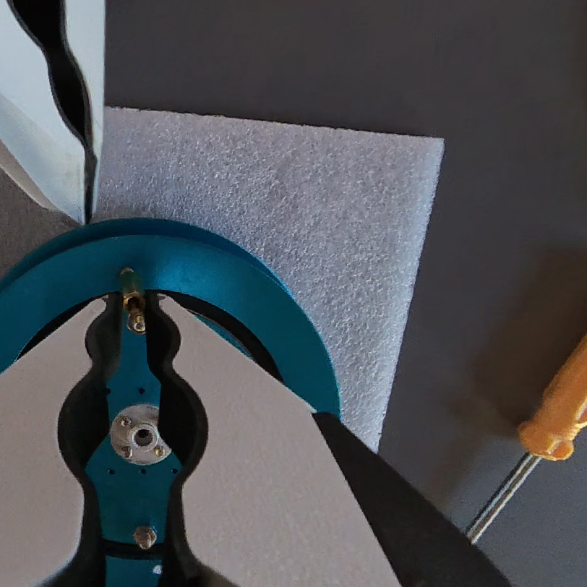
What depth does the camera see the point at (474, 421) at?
about 9.1 in

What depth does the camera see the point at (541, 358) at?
about 9.1 in

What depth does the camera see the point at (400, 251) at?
about 8.2 in

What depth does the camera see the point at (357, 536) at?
about 3.0 in

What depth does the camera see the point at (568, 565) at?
about 9.9 in

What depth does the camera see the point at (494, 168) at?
about 8.4 in

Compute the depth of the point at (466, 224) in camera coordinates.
about 8.5 in

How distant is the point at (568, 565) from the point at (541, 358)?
about 3.5 in

